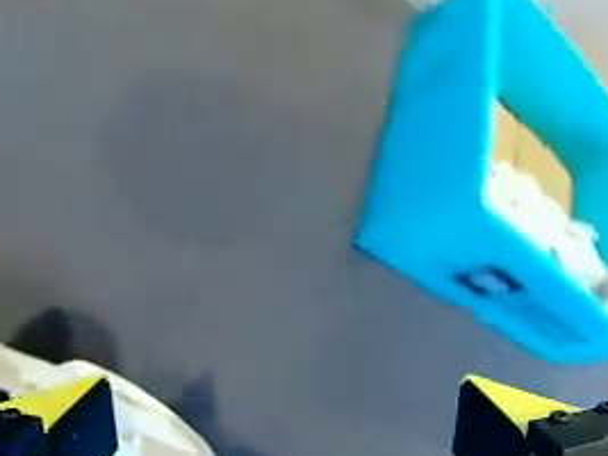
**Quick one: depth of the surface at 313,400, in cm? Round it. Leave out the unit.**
36

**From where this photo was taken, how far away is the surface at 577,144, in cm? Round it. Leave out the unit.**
61

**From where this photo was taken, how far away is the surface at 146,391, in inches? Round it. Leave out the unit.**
12

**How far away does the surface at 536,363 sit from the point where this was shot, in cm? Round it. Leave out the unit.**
53

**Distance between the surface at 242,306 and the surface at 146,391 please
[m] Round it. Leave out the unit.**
0.09

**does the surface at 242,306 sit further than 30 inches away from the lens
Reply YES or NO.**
NO

